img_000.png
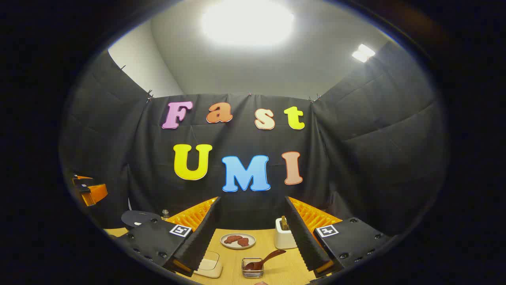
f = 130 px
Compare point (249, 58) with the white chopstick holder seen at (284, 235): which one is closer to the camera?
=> the white chopstick holder seen at (284, 235)
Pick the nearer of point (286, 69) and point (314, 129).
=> point (314, 129)
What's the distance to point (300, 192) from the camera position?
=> 34.9 inches
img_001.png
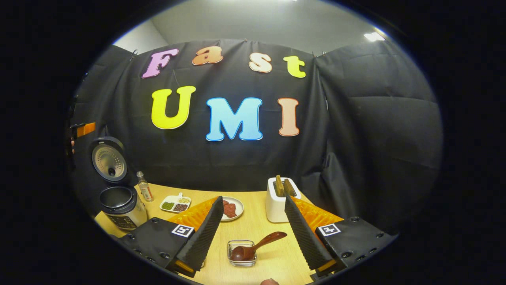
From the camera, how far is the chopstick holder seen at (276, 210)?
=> 15.6 inches
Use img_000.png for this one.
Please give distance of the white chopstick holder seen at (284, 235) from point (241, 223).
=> 17.5 inches
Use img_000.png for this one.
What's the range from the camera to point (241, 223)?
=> 29.4 inches
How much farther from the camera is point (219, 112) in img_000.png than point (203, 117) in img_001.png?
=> 15.1 inches
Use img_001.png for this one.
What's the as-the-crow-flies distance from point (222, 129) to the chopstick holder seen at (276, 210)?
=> 22.1 inches
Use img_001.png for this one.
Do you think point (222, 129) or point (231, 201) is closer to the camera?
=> point (231, 201)
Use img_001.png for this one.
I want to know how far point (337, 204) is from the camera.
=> 25.7 inches
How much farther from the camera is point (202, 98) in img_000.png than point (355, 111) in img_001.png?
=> 19.6 inches
